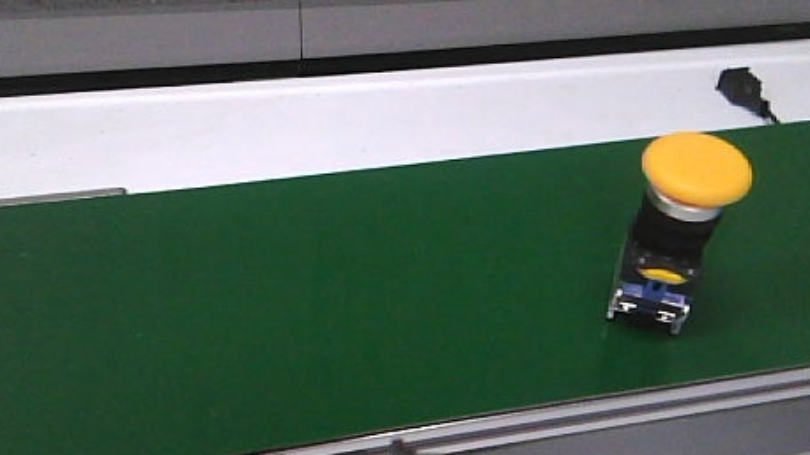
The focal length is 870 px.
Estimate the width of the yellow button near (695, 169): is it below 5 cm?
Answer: Yes
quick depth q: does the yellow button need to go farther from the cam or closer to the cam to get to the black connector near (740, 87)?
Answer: Farther
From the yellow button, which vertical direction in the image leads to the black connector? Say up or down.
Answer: Up
